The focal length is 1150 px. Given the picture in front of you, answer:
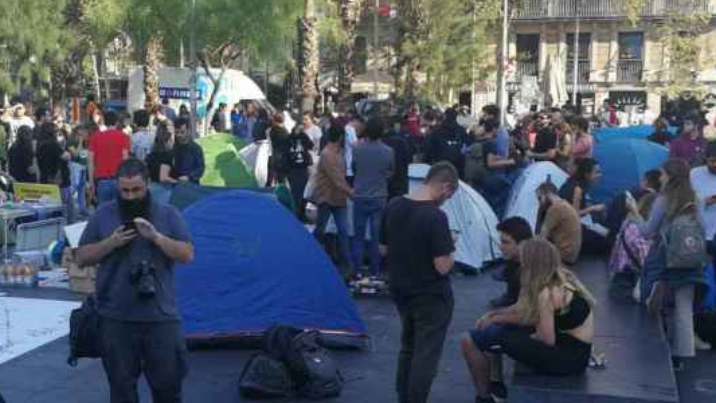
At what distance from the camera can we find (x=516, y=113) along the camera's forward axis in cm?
4060

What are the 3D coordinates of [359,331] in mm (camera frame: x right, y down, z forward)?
(10, 1080, 9615)

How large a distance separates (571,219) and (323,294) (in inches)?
82.2

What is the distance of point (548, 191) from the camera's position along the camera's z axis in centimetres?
927

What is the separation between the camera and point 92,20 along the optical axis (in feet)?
111

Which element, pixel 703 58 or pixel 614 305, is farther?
pixel 703 58

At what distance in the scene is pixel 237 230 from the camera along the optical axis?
9.57 m

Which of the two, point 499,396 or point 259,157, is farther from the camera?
point 259,157

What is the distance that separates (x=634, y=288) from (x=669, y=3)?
140 feet

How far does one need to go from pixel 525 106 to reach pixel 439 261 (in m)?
38.8

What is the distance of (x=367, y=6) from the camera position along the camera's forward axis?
39.1 m

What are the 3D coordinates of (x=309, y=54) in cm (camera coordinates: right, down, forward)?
(-117, -350, 2769)

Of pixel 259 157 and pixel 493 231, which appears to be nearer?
pixel 493 231

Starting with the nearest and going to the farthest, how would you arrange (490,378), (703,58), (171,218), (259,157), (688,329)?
(171,218) < (490,378) < (688,329) < (259,157) < (703,58)

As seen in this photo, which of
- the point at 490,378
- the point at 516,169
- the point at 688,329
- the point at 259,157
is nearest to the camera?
the point at 490,378

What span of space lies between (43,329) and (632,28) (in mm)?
42812

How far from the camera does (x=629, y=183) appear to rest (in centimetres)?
1594

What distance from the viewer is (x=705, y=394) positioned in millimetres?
8538

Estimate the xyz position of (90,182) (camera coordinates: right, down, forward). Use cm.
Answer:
(-371, -28, 1579)

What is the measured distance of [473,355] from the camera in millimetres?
7501

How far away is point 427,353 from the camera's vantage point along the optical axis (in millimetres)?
7121

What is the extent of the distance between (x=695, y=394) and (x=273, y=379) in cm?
305

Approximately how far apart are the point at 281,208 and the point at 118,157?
16.1 feet
